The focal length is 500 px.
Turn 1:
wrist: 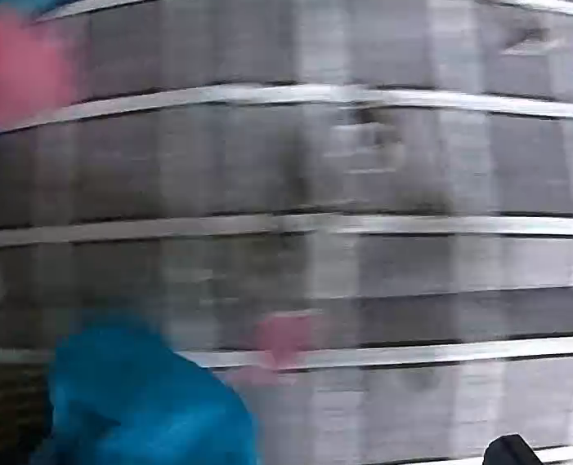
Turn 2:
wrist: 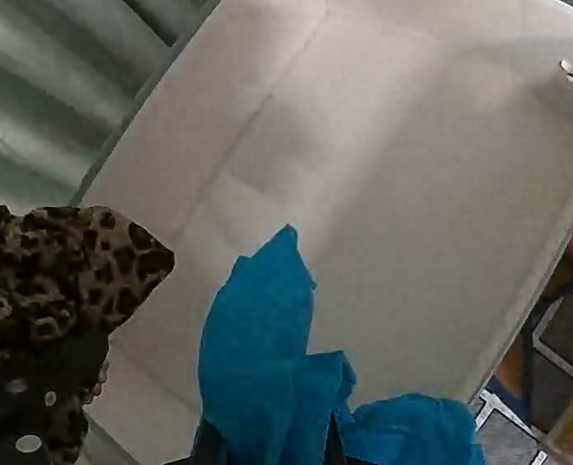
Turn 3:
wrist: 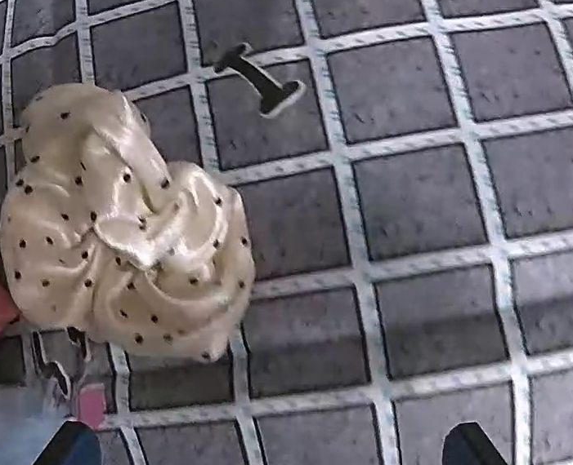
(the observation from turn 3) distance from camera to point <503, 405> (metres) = 0.17
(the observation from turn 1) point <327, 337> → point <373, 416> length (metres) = 0.02
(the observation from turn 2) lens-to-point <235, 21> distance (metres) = 0.26
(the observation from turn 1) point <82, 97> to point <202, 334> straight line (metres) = 0.07
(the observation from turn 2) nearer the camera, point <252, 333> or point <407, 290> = point <252, 333>
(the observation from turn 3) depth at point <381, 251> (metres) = 0.18
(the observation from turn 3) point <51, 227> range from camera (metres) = 0.17
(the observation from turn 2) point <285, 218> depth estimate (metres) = 0.30
